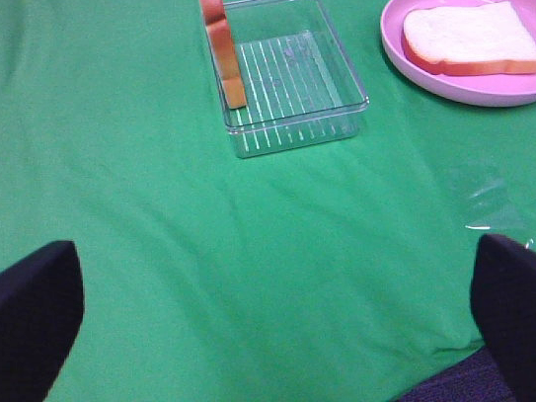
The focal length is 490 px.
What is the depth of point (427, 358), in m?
0.342
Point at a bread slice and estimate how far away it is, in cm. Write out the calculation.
Pixel: (486, 39)
Opposite edges: (402, 40), (531, 37)
Size in pixels = √((531 - 402)² + (40 - 37)²) = 129 px
True size ≈ 13.3 cm
Depth = focal length × true size / size in pixels = 490 × 13.3 / 129 = 50.5 cm
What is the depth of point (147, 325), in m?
0.362
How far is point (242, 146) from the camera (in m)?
0.457
